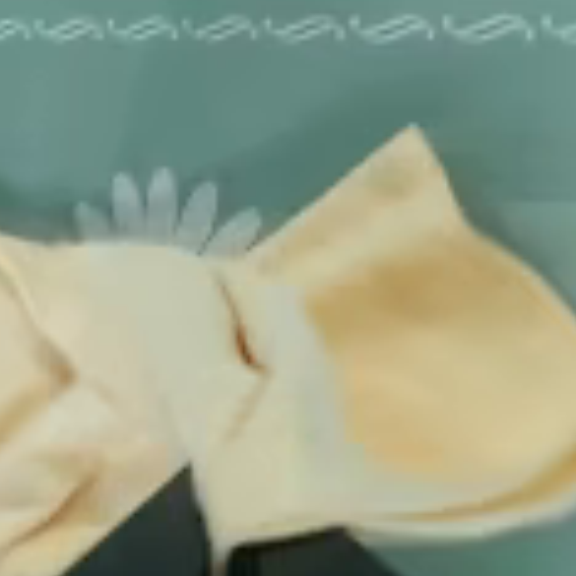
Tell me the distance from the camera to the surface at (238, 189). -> approx. 44.6 centimetres
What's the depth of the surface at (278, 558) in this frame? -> approx. 15.1 centimetres
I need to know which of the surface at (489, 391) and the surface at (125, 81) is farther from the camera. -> the surface at (125, 81)
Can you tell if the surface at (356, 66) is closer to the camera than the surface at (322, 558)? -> no
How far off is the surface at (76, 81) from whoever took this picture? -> approx. 47.2 centimetres
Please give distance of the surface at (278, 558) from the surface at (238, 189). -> approx. 30.5 centimetres
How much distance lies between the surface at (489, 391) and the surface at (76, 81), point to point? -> approx. 21.6 centimetres
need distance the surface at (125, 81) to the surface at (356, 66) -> approx. 10.1 centimetres
